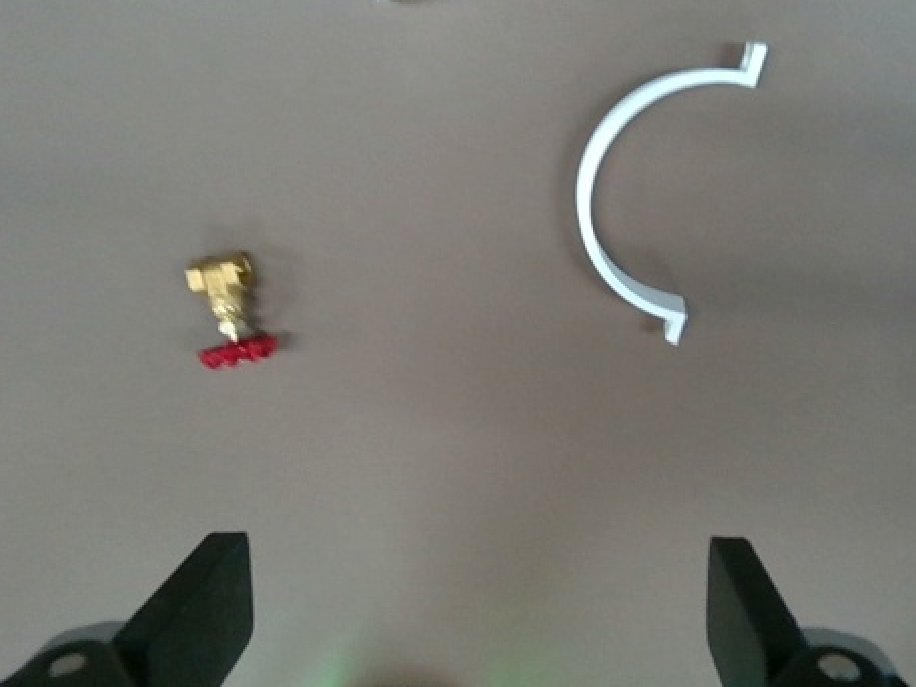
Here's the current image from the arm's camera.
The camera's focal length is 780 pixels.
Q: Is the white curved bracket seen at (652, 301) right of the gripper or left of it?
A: right
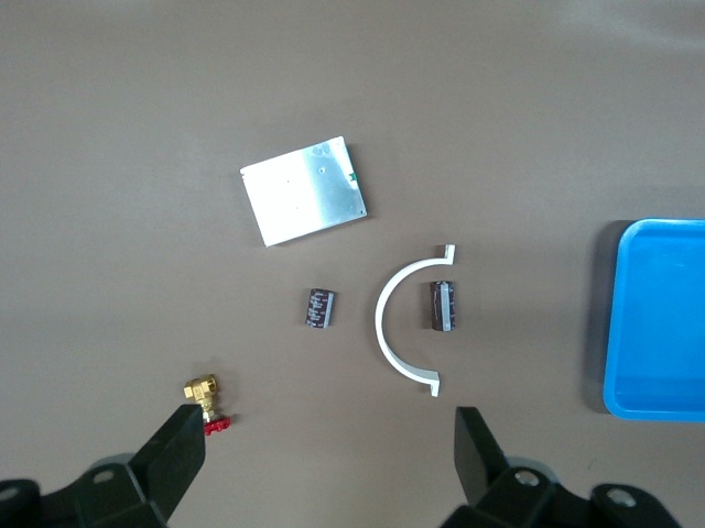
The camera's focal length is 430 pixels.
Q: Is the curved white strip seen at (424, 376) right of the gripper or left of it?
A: right
